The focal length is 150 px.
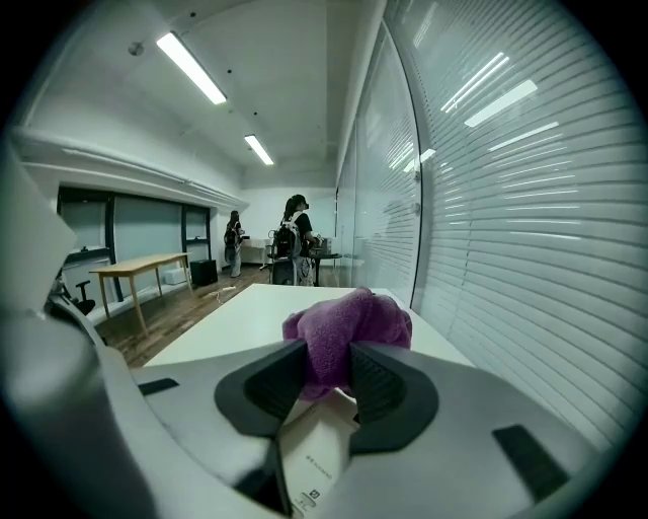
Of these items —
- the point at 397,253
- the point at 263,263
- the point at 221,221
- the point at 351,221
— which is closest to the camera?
the point at 397,253

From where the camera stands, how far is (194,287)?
2566 millimetres

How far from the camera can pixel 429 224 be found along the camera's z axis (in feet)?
1.381

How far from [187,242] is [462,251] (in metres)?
4.478

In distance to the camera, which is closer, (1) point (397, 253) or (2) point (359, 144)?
(1) point (397, 253)

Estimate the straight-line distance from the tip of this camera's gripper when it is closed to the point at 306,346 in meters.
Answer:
0.012

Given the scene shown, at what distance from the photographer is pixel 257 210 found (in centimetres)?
443.5

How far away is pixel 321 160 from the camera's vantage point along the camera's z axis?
4.193m

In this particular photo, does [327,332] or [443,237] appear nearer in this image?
[327,332]

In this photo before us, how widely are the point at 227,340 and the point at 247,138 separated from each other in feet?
11.356

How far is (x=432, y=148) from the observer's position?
0.359 meters

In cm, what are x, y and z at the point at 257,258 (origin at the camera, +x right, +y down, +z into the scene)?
(-205.9, -5.8, 450.1)

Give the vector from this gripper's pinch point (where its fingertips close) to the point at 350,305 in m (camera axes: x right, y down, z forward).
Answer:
(0.027, -0.020, 0.003)

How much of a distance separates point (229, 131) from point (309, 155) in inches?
90.73

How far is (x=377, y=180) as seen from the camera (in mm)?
885

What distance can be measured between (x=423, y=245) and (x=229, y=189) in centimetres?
500.0

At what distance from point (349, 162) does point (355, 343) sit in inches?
91.19

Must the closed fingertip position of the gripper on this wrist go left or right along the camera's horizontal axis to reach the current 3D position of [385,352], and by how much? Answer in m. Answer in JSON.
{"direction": "right", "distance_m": 0.041}

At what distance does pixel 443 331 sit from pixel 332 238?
2038 mm

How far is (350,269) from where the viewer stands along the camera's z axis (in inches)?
68.26

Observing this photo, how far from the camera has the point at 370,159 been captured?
1.011 meters

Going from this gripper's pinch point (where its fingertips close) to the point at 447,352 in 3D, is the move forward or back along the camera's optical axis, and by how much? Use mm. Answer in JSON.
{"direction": "forward", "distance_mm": 158}

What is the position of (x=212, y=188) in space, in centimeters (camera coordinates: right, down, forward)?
(-250.9, -163.1, 278.0)

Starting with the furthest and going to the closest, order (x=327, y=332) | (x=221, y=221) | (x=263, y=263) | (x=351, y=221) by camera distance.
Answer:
(x=263, y=263) → (x=221, y=221) → (x=351, y=221) → (x=327, y=332)

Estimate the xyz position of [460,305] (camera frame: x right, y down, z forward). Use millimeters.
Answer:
(331, 109, 292)

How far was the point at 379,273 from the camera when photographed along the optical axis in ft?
2.752
